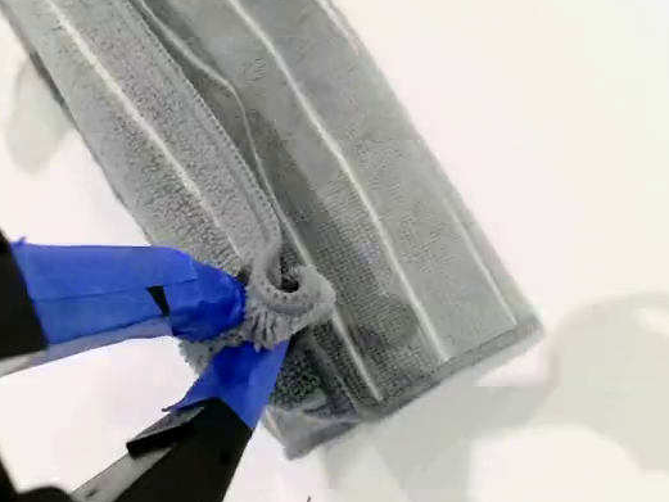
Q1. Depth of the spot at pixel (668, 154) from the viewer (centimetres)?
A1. 17.7

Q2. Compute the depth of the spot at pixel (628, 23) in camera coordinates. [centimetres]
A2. 17.8

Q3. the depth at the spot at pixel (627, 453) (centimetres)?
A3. 19.5

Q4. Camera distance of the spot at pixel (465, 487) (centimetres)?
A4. 22.2

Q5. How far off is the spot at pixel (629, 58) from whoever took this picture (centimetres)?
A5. 17.9

